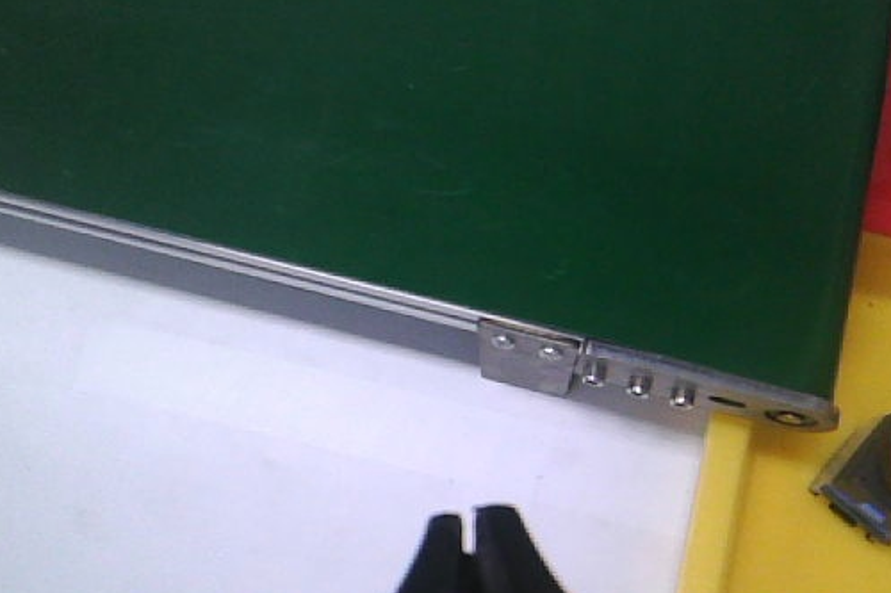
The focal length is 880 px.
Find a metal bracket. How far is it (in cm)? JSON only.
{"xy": [526, 357], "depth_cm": 29.4}
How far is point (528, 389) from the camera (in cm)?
33.8
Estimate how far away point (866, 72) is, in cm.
29.8
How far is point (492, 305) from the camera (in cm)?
27.9
